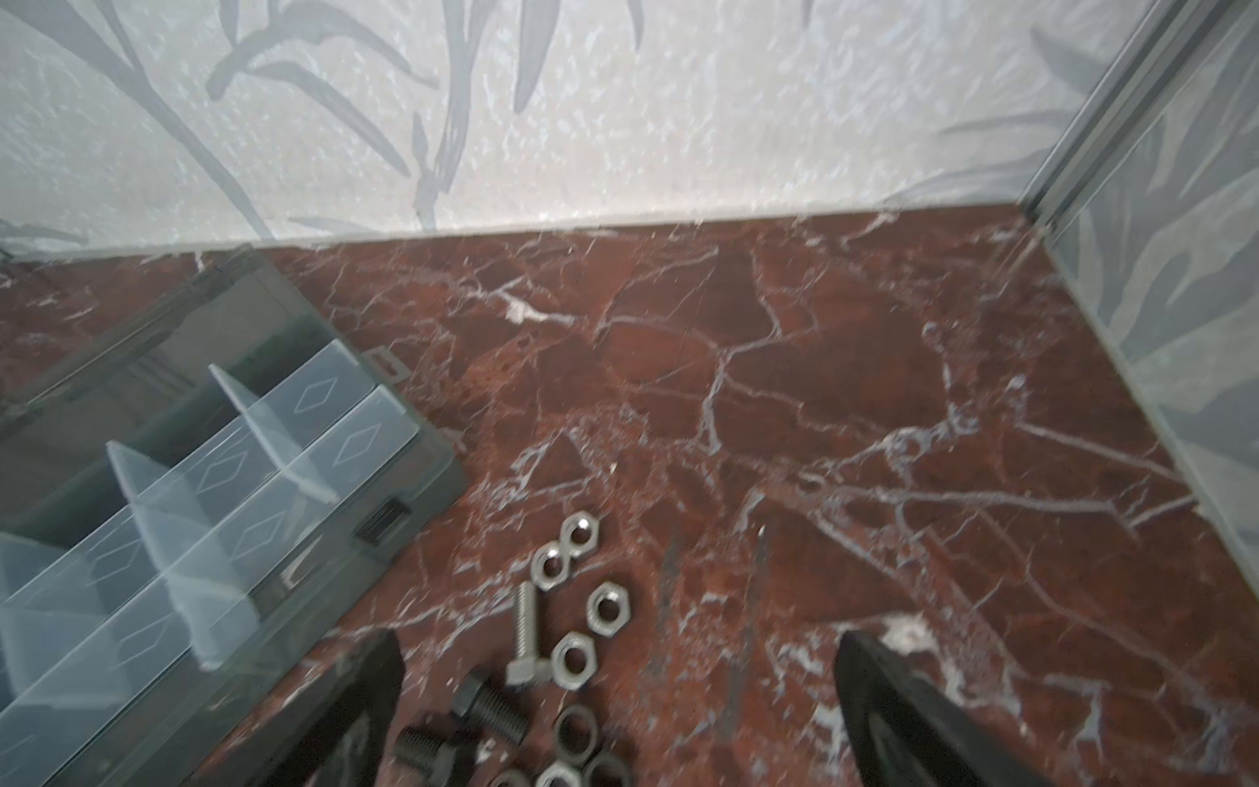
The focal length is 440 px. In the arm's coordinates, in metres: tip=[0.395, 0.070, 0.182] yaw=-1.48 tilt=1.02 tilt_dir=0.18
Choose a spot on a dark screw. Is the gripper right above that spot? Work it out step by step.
Dark screw: pixel (479, 706)
Where the gripper would land: (657, 670)
Offset right in the image ≈ -0.091 m
Offset up in the image ≈ -0.014 m
Image right, in the arm's axes = (cos(yaw), sin(yaw)) = (cos(-1.48), sin(-1.48)) = (0.091, -0.996)
Image up, in the arm's axes = (-sin(yaw), cos(yaw)) = (0.996, 0.091)
Move = offset right × image right + offset up × image up = -0.091 × (0.091, -0.996) + (-0.014) × (0.996, 0.091) = (-0.022, 0.089) m
New position = tip + move = (0.395, 0.070) + (-0.022, 0.089) = (0.373, 0.159) m
Distance to move = √((-0.022)² + 0.089²) = 0.092 m
Lined up (within 0.02 m)? 0.092 ≥ 0.02, so no
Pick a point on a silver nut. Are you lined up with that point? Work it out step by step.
Silver nut: pixel (574, 648)
Where the gripper would land: (657, 670)
Offset right in the image ≈ -0.046 m
Offset up in the image ≈ 0.010 m
Image right, in the arm's axes = (cos(yaw), sin(yaw)) = (cos(-1.48), sin(-1.48)) = (0.091, -0.996)
Image up, in the arm's axes = (-sin(yaw), cos(yaw)) = (0.996, 0.091)
Move = offset right × image right + offset up × image up = -0.046 × (0.091, -0.996) + 0.010 × (0.996, 0.091) = (0.006, 0.047) m
New position = tip + move = (0.395, 0.070) + (0.006, 0.047) = (0.401, 0.117) m
Distance to move = √(0.006² + 0.047²) = 0.047 m
Lined up (within 0.02 m)? 0.047 ≥ 0.02, so no
